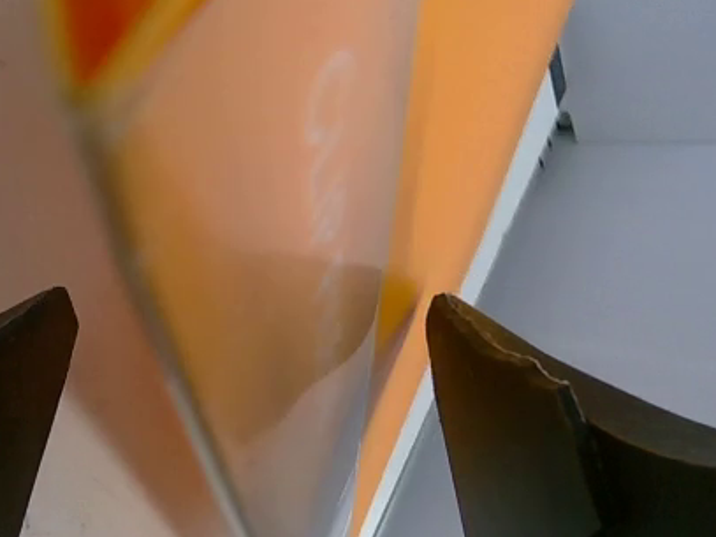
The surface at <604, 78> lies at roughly 65cm from the camera.
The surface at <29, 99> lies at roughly 21cm from the camera.
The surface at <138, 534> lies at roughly 27cm from the camera.
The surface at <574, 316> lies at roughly 58cm from the camera.
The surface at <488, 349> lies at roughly 11cm from the camera.
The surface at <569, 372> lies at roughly 10cm from the camera.
